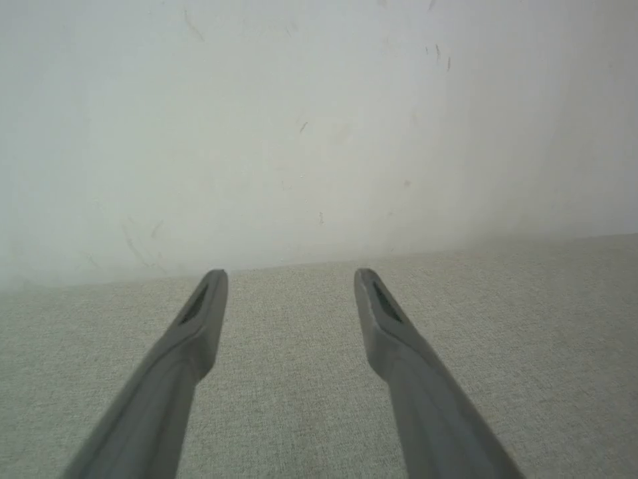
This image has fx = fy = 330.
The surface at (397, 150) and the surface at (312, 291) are 25.5cm apart.
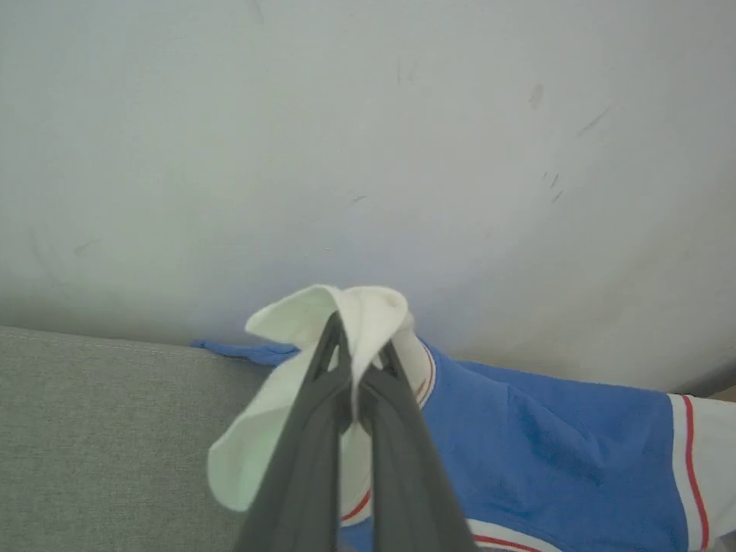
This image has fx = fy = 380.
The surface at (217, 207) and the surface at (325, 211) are 9.1cm apart.
